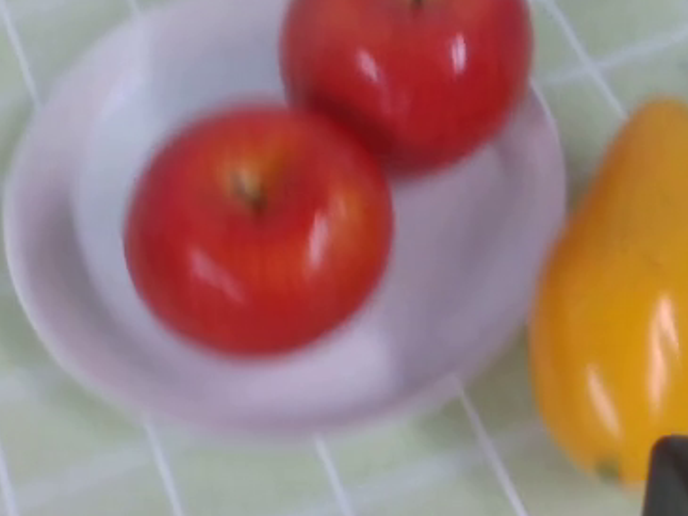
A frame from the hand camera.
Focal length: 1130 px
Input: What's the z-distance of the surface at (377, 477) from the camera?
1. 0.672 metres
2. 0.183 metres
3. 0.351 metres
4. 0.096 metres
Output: 3
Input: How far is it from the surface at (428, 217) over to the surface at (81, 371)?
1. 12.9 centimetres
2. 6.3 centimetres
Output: 1
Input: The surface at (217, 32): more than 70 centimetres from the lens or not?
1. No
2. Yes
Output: 1
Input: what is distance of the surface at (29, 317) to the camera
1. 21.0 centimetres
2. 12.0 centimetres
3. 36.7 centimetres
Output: 3
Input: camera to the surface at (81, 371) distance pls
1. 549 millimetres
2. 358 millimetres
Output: 2
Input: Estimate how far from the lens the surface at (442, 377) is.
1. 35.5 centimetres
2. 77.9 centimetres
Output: 1
